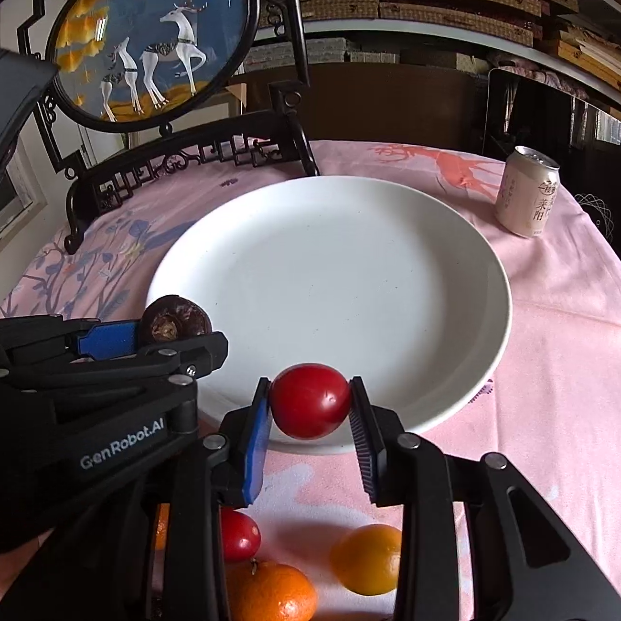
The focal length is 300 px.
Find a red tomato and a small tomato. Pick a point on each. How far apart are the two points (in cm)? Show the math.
Red tomato: pixel (310, 400), depth ≈ 9.9 cm
Small tomato: pixel (240, 535), depth ≈ 9.9 cm
Difference across the image ≈ 7.4 cm
Depth difference = 9.9 − 9.9 = 0.0 cm
Total distance = √(difference across the image² + depth difference²) = √(7.4² + 0.0²) = 7.4 cm
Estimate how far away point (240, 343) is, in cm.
19.0
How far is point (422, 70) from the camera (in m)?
0.654
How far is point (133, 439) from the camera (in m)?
0.051
